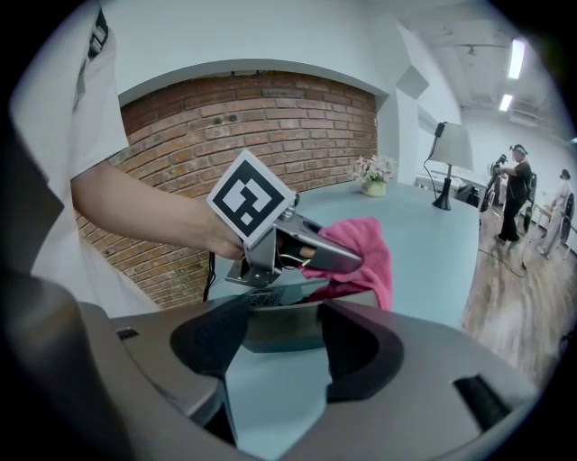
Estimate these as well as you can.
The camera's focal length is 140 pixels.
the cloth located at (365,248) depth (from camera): 15.2 cm
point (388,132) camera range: 75.0 cm
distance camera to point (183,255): 63.7 cm
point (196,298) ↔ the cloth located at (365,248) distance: 106.3 cm
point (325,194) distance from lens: 68.1 cm
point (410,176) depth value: 87.9 cm
